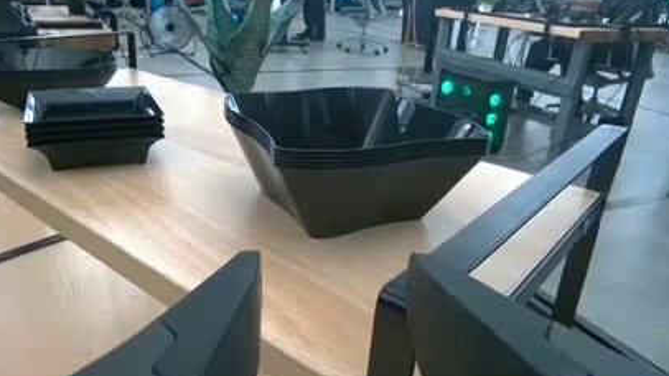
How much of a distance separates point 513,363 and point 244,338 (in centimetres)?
4.0

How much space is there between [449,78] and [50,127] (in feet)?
11.271

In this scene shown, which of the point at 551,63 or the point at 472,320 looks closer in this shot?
the point at 472,320

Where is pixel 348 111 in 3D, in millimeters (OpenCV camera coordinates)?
(6, -37, 260)

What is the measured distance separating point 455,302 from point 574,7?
3.231 m

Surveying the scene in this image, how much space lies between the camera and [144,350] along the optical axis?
0.064 m

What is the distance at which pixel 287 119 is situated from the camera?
24.9 centimetres

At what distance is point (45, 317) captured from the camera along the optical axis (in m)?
0.345

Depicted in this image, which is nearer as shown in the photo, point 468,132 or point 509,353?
point 509,353

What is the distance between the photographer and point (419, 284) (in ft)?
0.328

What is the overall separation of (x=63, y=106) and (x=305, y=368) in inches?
7.39

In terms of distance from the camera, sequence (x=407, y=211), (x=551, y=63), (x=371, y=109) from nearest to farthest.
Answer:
(x=407, y=211) < (x=371, y=109) < (x=551, y=63)

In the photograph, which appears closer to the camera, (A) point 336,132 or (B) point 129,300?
(A) point 336,132

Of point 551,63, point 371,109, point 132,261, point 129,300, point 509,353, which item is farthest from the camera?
point 551,63

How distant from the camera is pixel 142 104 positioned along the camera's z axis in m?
0.263

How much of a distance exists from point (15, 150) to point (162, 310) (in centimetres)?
15.9

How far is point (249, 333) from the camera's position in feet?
0.287

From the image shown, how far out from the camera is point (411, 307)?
105 mm

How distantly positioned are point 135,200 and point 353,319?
11.3 cm

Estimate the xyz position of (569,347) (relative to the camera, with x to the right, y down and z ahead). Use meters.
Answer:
(0.030, 0.020, 0.070)

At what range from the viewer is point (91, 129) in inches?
9.53

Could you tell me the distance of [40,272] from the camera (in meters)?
0.389

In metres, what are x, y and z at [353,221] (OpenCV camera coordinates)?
(0.007, 0.013, 0.213)
